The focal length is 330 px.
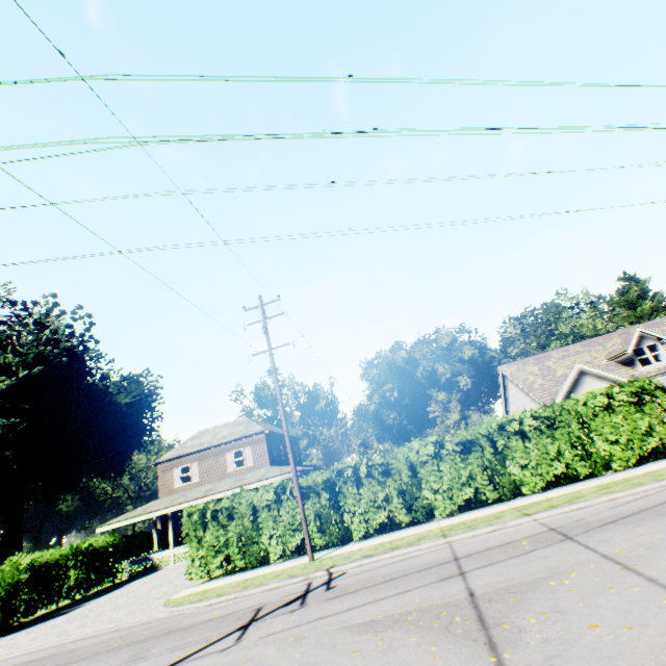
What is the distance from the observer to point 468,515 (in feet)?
42.3

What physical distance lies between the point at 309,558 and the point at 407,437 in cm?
5723

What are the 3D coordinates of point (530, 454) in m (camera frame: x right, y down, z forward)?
(8.22, 5.05, 13.88)

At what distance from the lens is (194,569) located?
14648 millimetres

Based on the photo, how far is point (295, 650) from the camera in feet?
20.4

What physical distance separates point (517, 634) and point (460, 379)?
234 feet

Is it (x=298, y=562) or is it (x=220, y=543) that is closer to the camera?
(x=298, y=562)

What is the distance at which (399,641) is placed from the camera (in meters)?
5.52

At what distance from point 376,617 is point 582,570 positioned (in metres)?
3.99

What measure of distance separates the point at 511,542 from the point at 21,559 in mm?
24990

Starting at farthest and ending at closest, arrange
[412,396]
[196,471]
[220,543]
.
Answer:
[412,396]
[196,471]
[220,543]

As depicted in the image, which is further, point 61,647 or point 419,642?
point 61,647

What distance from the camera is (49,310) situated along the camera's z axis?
45.2 m

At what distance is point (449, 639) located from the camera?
5.18 meters

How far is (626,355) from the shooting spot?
950 inches

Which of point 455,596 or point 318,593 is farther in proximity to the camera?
point 318,593

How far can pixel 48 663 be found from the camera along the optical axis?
965 centimetres

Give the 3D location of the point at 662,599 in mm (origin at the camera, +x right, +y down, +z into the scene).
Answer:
(4590, 3720, 4641)

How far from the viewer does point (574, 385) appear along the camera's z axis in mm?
23578

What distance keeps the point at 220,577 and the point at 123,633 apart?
5.22 metres

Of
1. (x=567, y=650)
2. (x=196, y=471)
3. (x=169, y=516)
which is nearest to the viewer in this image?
(x=567, y=650)

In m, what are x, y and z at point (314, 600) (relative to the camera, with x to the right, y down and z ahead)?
(-0.47, 6.93, 8.61)

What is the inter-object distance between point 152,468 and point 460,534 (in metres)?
78.0
